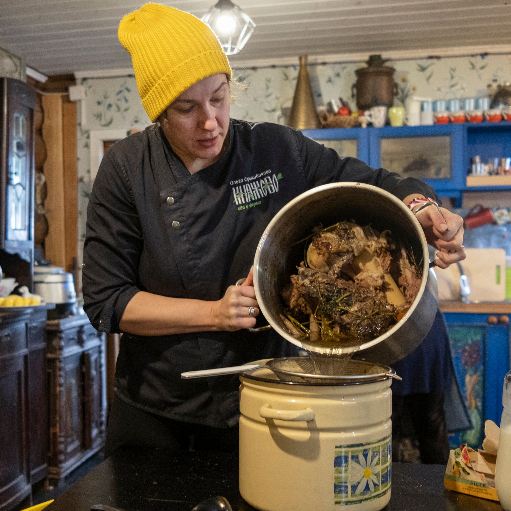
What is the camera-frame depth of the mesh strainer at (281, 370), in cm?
96.6
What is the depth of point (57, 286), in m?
3.607
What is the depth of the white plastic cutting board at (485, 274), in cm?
390.8
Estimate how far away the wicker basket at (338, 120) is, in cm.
416.4
